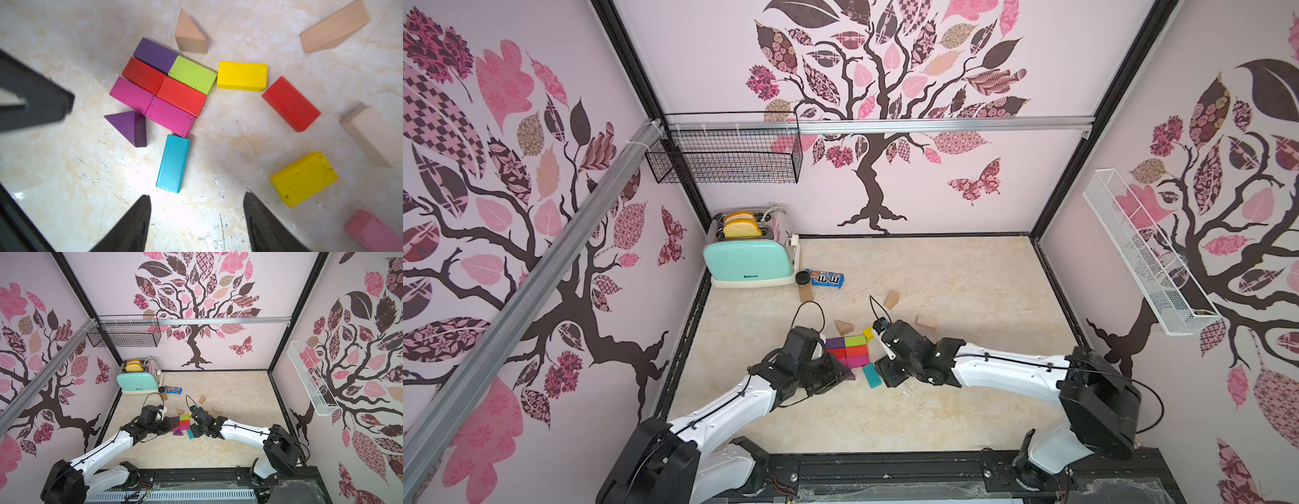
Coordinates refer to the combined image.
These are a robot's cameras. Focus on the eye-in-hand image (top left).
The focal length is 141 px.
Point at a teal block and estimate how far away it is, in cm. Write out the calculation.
Location: (173, 163)
Endpoints: (161, 160), (185, 166)
Span in the image = √((185 − 161)² + (166 − 160)²) = 25 px
Actual span ≈ 3.1 cm
Depth = focal length × actual span / span in the image = 141 × 3.1 / 25 = 17.5 cm
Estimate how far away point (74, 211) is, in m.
0.192
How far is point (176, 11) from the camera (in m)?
0.223
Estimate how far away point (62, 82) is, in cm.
22.6
